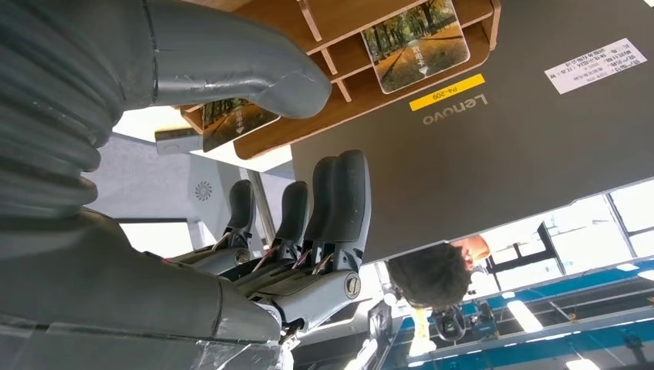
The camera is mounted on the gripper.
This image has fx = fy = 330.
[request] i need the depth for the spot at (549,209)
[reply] 240 millimeters.
